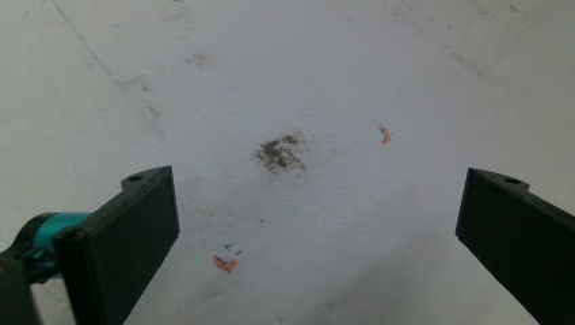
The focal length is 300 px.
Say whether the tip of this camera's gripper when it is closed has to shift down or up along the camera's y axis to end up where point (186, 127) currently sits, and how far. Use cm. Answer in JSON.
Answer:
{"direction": "up", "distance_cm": 2.4}

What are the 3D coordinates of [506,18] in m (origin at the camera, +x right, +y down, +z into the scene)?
(0.170, -0.112, 0.226)

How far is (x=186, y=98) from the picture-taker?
0.15 m

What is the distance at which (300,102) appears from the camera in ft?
0.51

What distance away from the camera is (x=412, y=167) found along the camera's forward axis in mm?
144

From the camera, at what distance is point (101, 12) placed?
170mm

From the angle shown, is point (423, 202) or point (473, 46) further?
point (473, 46)

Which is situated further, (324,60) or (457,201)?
(324,60)

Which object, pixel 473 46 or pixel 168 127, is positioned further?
pixel 473 46

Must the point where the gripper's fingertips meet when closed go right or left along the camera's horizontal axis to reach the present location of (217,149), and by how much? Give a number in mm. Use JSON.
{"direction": "left", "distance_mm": 42}

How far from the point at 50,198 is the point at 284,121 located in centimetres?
10.3

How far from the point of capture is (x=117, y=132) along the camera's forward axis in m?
0.13

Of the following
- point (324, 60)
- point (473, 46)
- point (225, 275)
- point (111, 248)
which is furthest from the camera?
point (473, 46)

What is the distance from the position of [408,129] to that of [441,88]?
43mm

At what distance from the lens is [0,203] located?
0.11m

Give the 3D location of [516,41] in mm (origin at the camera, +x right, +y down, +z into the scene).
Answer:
(166, -88, 212)

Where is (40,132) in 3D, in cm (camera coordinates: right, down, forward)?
(-10.9, -1.4, 12.8)

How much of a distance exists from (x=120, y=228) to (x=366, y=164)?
10.9 centimetres

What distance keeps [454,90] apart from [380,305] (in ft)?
0.45

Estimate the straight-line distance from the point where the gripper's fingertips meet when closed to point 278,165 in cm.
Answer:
2.6

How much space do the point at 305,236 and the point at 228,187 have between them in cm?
3.9

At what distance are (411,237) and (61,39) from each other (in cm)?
20.2

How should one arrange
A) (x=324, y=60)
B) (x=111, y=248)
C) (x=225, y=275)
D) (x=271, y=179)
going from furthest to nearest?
(x=324, y=60), (x=271, y=179), (x=225, y=275), (x=111, y=248)

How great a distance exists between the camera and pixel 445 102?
0.559ft

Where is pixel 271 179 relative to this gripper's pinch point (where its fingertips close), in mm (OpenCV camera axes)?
(-17, 0, 18)

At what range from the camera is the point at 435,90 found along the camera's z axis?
0.572 feet

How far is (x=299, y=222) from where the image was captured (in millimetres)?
123
